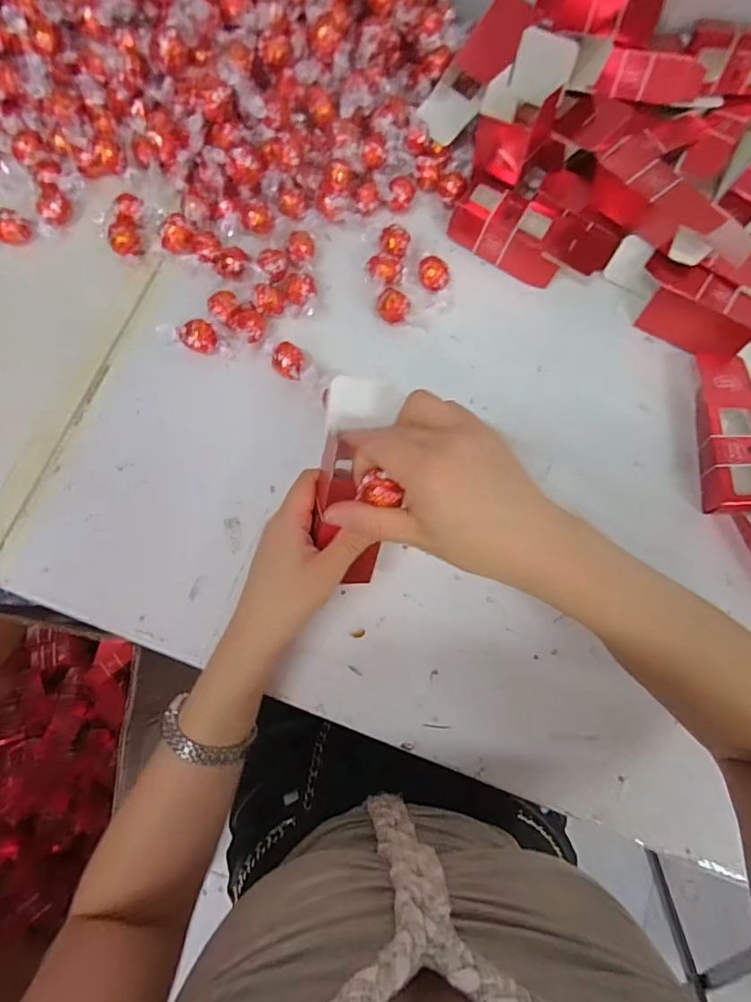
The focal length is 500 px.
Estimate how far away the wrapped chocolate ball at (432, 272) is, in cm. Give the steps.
Edges: (434, 255), (434, 293)
Actual span ≈ 3.6 cm
Span in pixels = 293 - 255 = 38 px
Depth = focal length · actual span / span in pixels = 500 · 3.6 / 38 = 47.4 cm
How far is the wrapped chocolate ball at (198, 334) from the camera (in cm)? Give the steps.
Edges: (178, 336), (218, 336)
Actual span ≈ 3.5 cm
Span in pixels = 218 - 178 = 40 px
Depth = focal length · actual span / span in pixels = 500 · 3.5 / 40 = 43.8 cm
